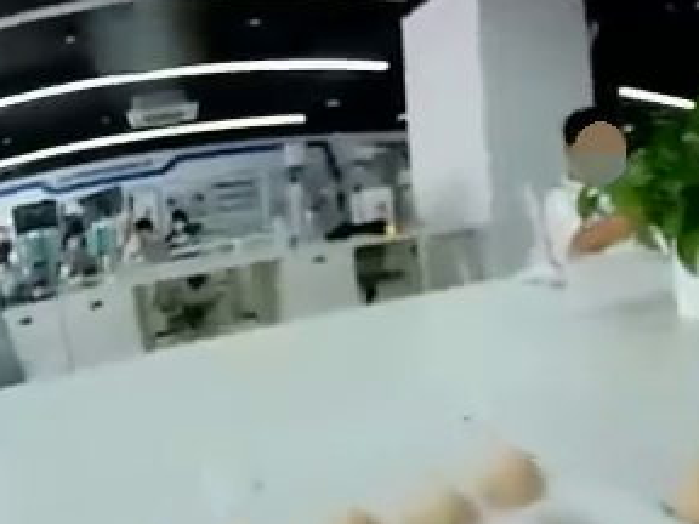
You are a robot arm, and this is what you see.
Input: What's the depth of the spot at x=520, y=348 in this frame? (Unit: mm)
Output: 642 millimetres
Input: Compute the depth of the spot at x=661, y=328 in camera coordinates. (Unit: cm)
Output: 62.6 centimetres
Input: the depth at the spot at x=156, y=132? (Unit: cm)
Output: 576.4 centimetres
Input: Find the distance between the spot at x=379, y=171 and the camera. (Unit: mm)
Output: 6403 millimetres
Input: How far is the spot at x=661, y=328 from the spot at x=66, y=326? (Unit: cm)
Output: 242.8 centimetres
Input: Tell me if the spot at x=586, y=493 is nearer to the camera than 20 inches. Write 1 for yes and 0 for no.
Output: 1
